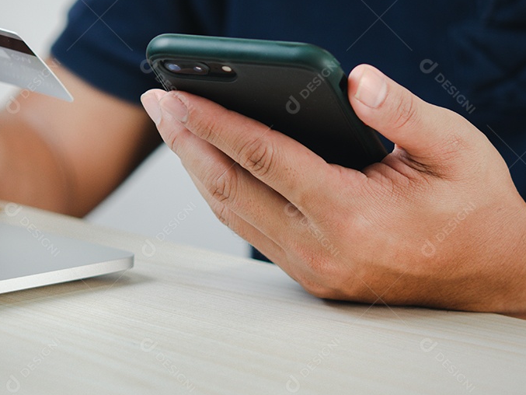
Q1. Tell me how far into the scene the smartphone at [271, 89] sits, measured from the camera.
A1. 0.385 m

